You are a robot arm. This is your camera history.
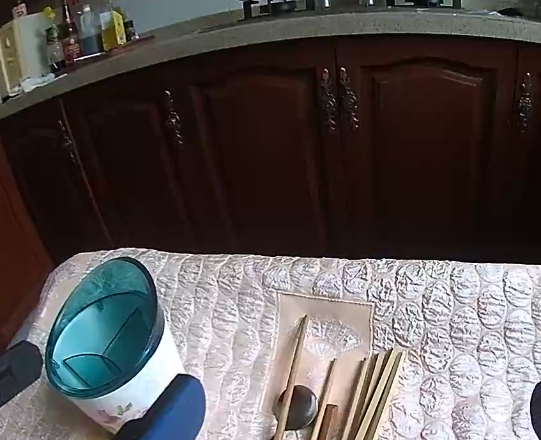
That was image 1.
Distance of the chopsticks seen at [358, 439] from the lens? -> 28.1 cm
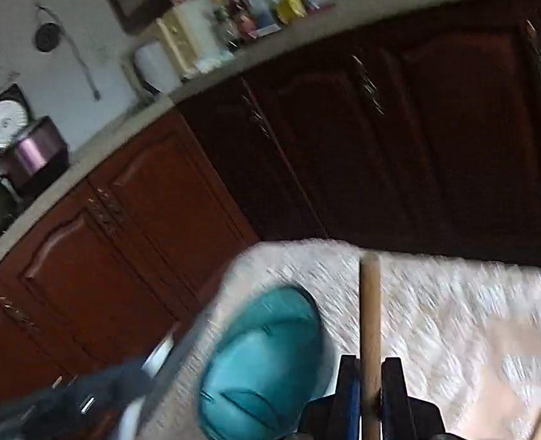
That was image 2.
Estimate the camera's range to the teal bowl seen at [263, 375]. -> 29.6 cm
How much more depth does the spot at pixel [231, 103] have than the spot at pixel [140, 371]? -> 101.5 cm
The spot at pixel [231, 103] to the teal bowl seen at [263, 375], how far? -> 102.9 cm
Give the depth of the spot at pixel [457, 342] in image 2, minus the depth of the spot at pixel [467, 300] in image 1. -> -4.5 cm
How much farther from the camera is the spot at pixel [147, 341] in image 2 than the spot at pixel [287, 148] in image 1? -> 37.9 cm
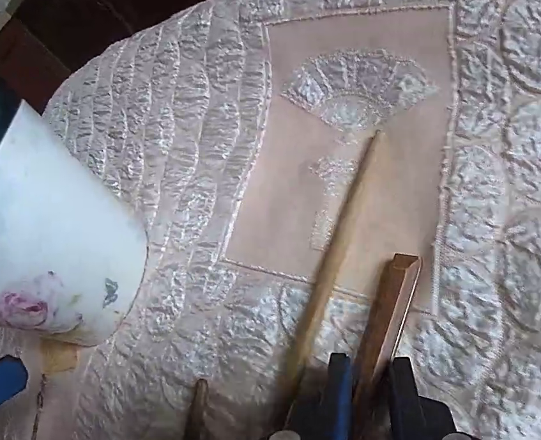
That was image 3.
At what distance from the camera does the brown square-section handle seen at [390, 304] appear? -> 12.1 cm
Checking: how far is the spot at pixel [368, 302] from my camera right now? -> 13.2 cm
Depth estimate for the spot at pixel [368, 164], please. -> 15.6 cm
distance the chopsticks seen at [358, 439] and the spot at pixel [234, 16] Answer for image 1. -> 135.6 cm
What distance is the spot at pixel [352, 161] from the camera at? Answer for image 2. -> 105.1 cm
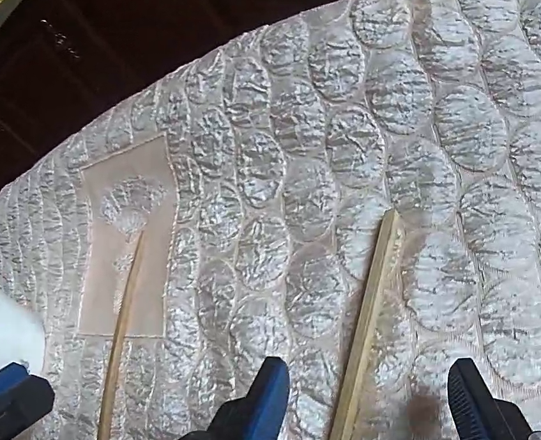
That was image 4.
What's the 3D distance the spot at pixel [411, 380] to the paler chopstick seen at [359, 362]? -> 2.2 cm
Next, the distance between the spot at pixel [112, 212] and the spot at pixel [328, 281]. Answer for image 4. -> 18.8 cm
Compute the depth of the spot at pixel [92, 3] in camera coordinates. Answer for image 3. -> 90.4 cm
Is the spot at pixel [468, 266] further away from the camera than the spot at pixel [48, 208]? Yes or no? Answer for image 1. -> no
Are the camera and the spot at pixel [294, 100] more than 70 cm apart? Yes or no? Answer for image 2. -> yes
